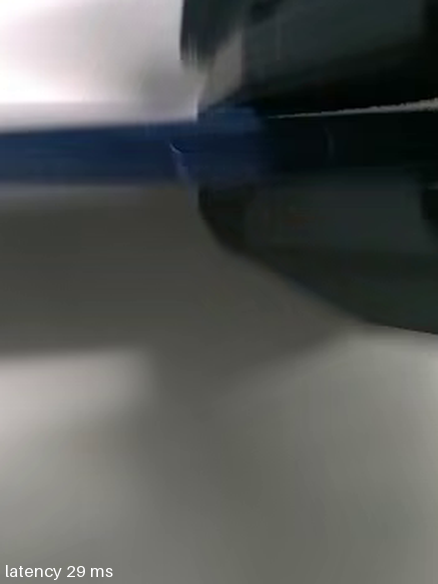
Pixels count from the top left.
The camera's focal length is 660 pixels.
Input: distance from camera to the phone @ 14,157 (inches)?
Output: 3.1 inches
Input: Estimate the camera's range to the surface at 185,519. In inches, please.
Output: 3.5 inches
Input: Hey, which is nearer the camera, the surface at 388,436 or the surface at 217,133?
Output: the surface at 217,133
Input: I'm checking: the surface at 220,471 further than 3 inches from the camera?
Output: yes
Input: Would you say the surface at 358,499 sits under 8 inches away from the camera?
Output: yes
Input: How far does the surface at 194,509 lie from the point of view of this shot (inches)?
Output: 3.5 inches
